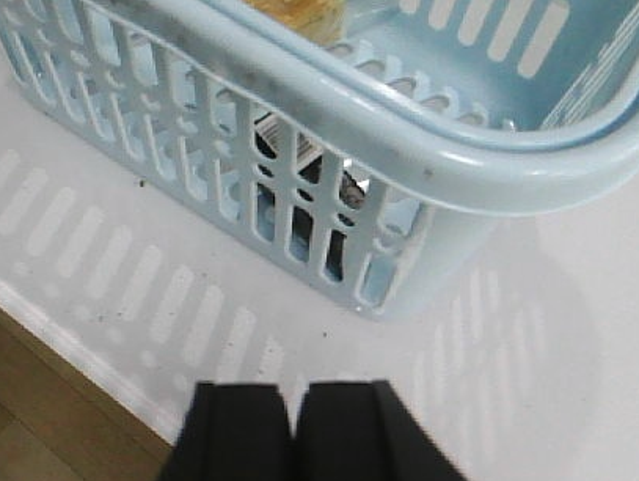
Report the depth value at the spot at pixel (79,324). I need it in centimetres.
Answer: 36.5
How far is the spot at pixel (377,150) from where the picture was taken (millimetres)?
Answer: 213
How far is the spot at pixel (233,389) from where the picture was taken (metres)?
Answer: 0.112
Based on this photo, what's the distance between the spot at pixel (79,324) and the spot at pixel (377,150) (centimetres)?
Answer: 21.1
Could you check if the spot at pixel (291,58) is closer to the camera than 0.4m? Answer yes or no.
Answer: yes
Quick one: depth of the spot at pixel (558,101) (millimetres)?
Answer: 413
